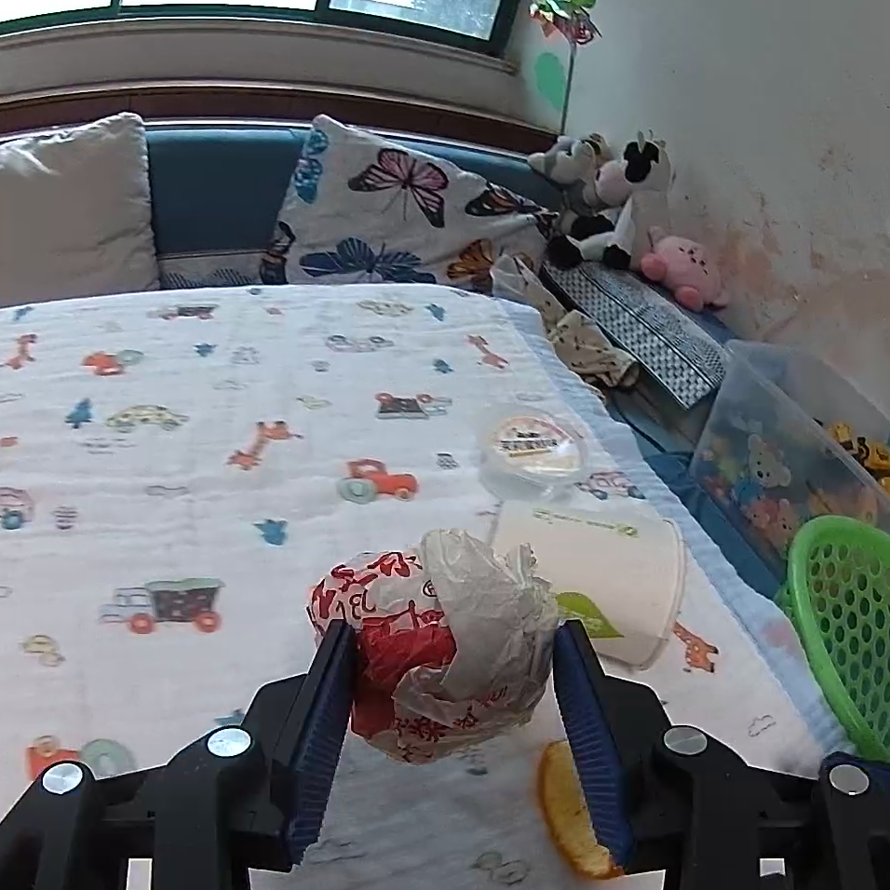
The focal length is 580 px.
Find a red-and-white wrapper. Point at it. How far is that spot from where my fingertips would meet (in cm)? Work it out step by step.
Where the fingertips would meet: pixel (449, 641), depth ~ 13.1 cm
Red-and-white wrapper: pixel (454, 624), depth ~ 11.5 cm
Forward = object depth - fingertip depth = 11.5 - 13.1 = -1.6 cm
Right of the fingertips ~ 0.1 cm
Down from the fingertips ~ -0.8 cm
Straight-line distance = sqrt(forward**2 + right**2 + down**2) = sqrt((-1.6)**2 + 0.1**2 + (-0.8)**2) = 1.8 cm
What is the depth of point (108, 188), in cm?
78.6
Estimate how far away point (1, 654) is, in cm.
18.0
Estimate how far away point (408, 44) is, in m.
1.45
